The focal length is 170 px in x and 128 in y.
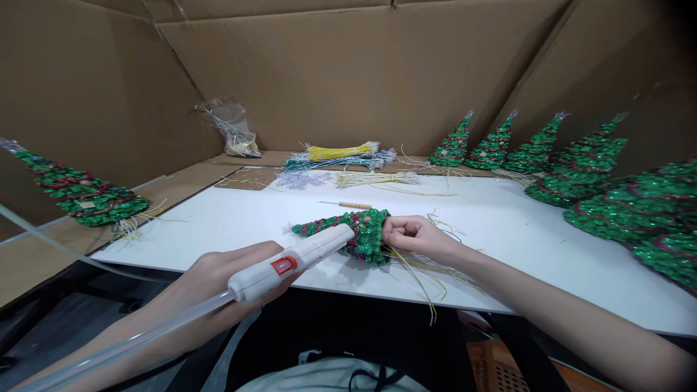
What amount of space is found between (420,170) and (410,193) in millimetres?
152

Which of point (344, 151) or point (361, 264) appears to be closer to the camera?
point (361, 264)

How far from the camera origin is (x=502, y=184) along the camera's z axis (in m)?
0.453

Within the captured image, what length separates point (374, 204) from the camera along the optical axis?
1.224 feet

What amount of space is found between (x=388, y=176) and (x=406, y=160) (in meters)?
0.151

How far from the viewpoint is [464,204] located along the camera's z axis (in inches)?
14.87

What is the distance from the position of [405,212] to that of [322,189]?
216 mm

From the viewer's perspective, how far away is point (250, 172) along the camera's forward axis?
52.2 centimetres

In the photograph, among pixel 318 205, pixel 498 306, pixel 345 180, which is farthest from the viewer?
pixel 345 180

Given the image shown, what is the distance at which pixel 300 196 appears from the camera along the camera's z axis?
0.413 metres

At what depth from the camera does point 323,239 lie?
14.0 cm

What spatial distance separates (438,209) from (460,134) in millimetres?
328

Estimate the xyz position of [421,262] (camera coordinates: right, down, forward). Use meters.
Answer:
(0.109, 0.127, 0.249)

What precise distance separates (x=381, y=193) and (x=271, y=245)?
0.312 metres

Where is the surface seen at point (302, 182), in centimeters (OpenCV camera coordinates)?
(-12.2, -5.4, 46.9)

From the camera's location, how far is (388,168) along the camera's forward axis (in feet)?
1.747

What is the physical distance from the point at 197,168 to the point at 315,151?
1.304ft

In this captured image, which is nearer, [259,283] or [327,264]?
[259,283]

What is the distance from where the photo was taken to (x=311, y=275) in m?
0.241

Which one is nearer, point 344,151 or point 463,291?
point 463,291

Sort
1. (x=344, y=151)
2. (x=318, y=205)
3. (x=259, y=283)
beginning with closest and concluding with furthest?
1. (x=259, y=283)
2. (x=318, y=205)
3. (x=344, y=151)

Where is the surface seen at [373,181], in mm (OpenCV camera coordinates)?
(72, -56, 470)

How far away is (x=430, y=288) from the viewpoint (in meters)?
0.221
